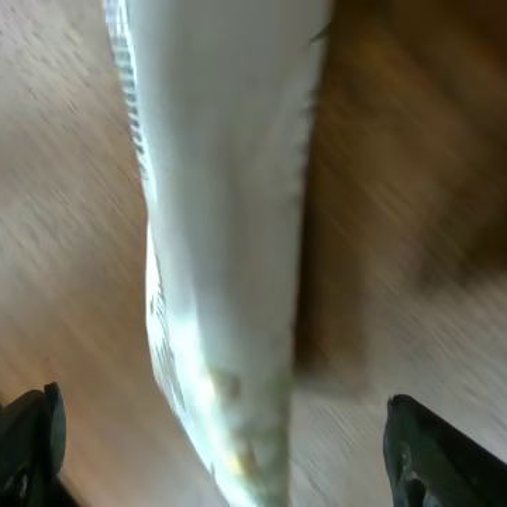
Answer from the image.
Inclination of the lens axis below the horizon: 51 deg
